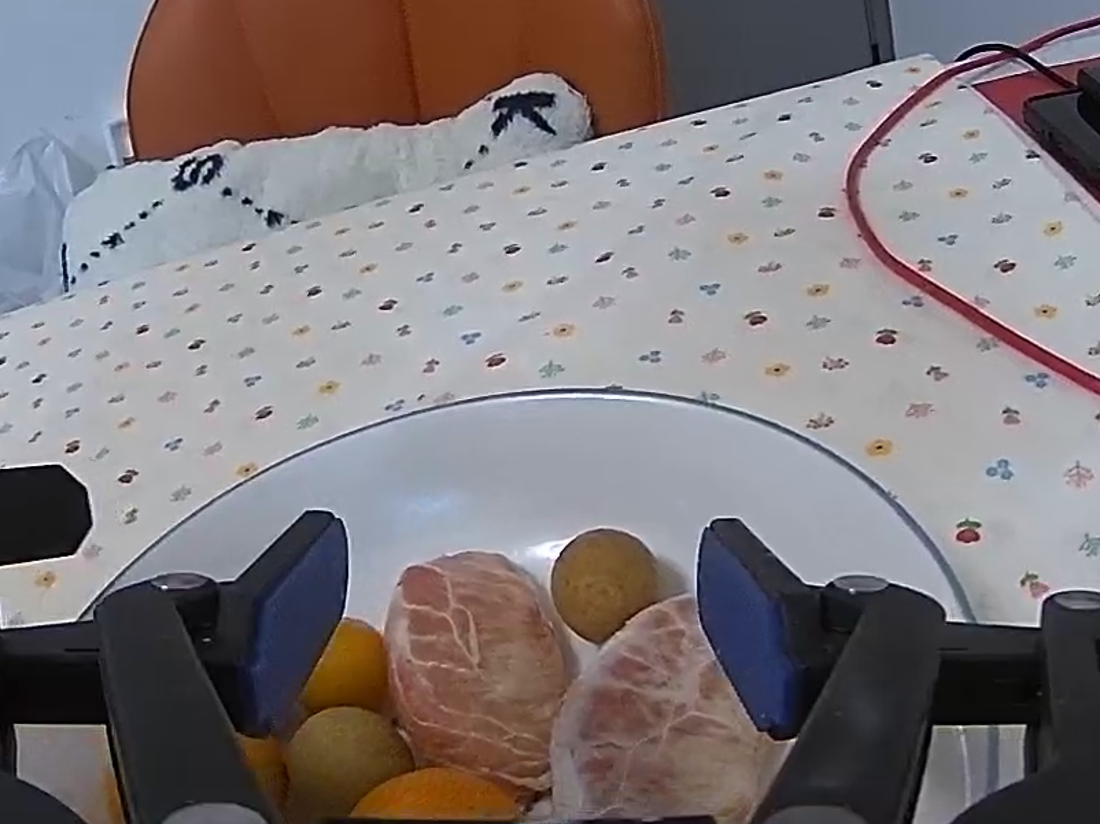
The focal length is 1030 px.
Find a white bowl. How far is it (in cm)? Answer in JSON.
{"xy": [545, 465], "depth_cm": 25.5}
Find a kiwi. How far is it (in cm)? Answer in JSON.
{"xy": [606, 571], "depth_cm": 22.0}
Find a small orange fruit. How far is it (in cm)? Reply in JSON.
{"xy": [438, 793], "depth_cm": 16.5}
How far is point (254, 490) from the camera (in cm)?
26.0
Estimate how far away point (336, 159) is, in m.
0.741
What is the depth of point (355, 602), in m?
0.250
